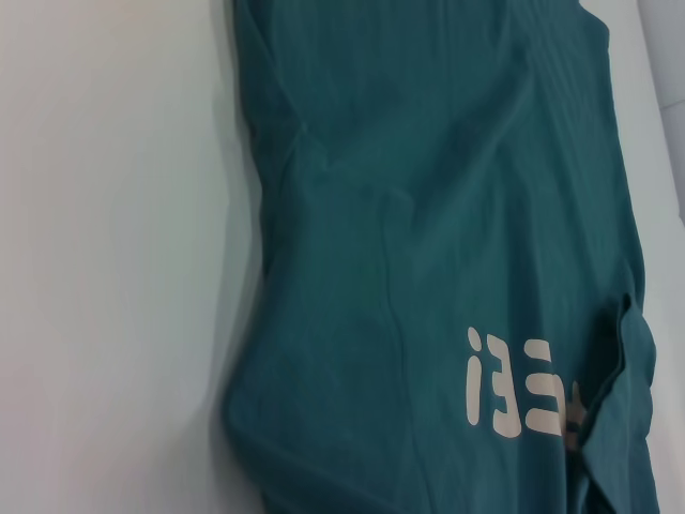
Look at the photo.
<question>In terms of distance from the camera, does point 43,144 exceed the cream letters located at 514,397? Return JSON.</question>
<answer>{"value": false}</answer>
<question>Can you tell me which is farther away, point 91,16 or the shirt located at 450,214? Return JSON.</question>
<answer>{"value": "shirt located at 450,214"}</answer>
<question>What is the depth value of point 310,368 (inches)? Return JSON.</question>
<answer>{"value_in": 9.3}</answer>
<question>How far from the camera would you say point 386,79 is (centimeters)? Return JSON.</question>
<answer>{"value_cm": 34.3}</answer>
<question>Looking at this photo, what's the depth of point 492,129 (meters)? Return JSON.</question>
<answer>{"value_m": 0.420}</answer>
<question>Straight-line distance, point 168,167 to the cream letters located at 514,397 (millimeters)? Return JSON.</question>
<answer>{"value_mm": 244}</answer>
